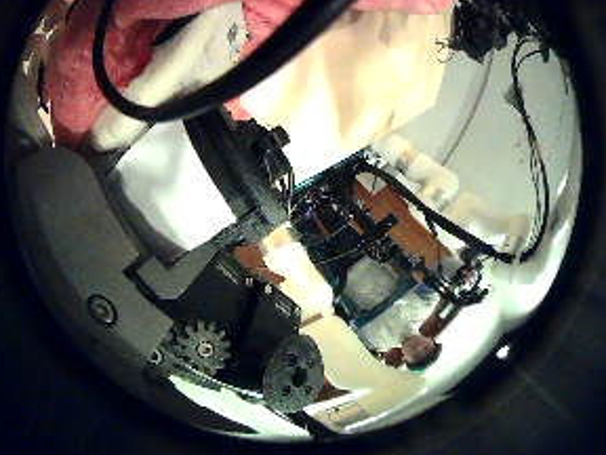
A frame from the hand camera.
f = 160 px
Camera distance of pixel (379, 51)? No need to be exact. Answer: 15 cm
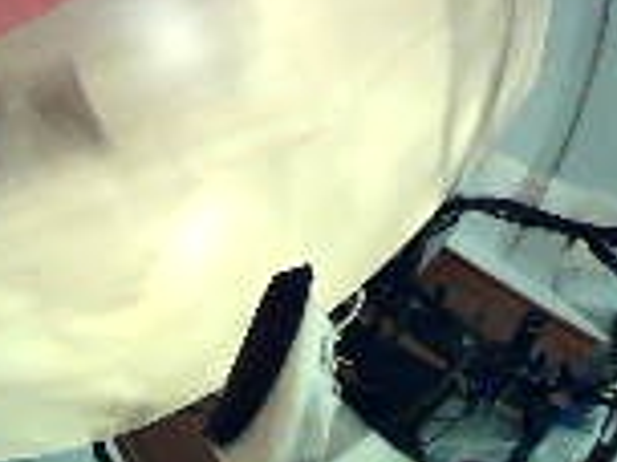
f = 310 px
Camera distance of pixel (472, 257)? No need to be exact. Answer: 172 cm
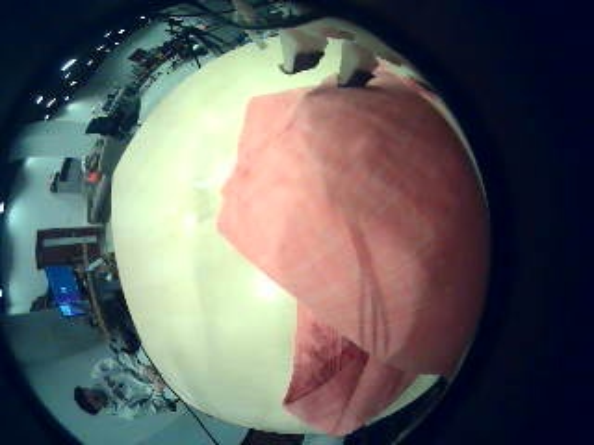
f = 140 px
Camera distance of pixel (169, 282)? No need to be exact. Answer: 18 cm
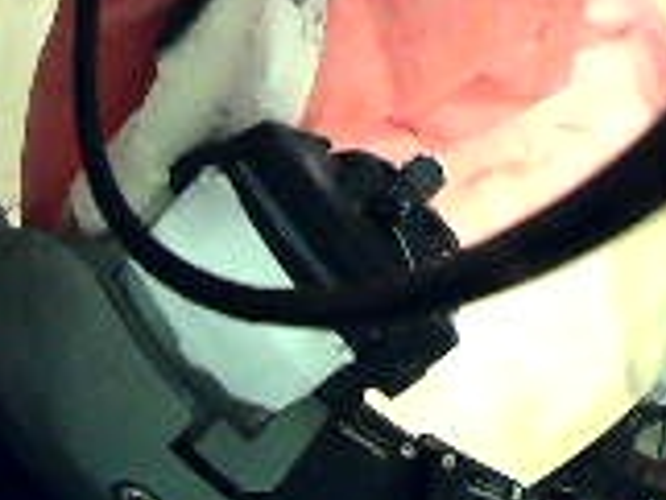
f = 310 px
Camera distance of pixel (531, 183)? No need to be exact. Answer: 20 cm
